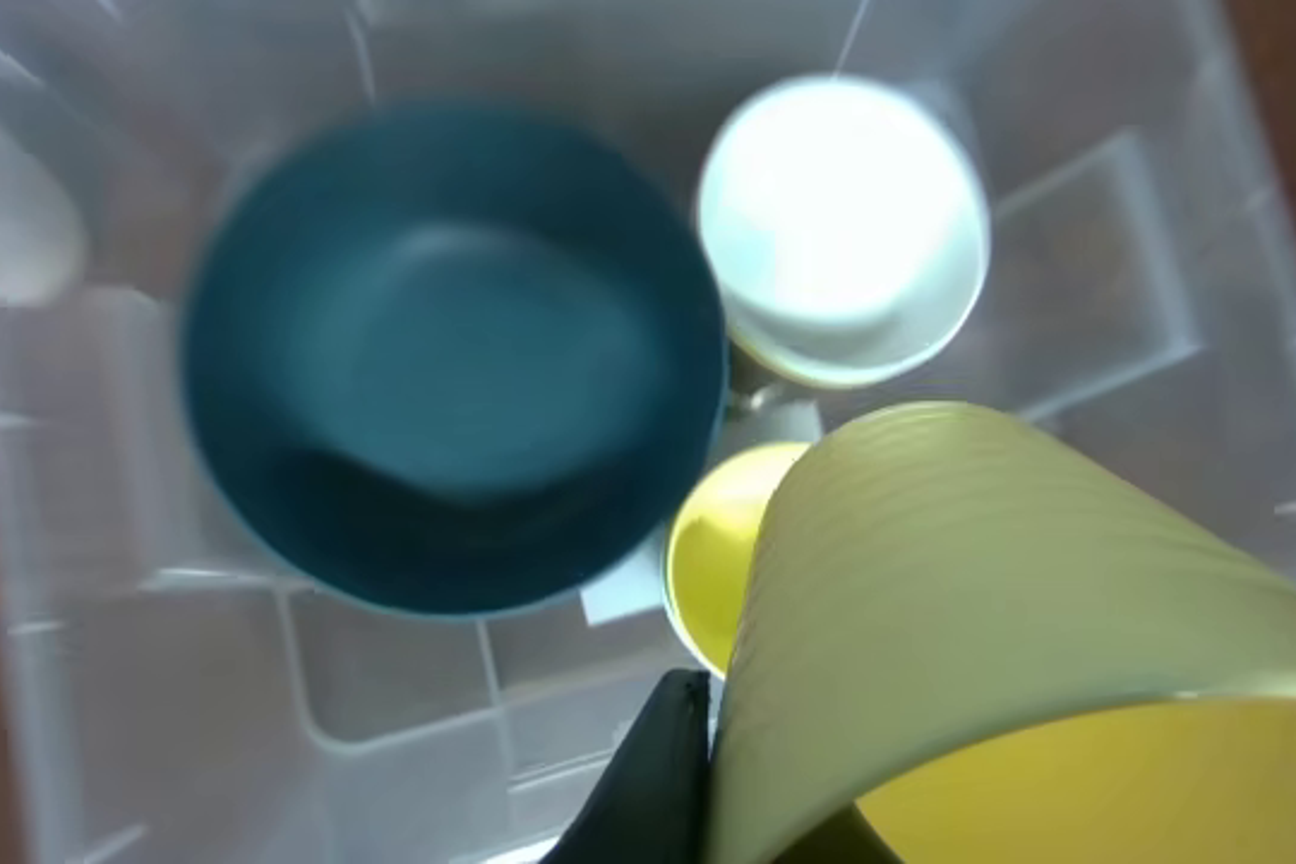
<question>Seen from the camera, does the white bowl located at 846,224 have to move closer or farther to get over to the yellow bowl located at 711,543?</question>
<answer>Closer</answer>
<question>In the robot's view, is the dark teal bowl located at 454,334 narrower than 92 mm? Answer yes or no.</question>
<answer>No</answer>
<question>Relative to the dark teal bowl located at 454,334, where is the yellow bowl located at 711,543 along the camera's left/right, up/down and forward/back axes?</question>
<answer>99 mm to the right, 70 mm down, 75 mm back</answer>
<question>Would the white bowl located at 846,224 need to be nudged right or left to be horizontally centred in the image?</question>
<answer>Left</answer>
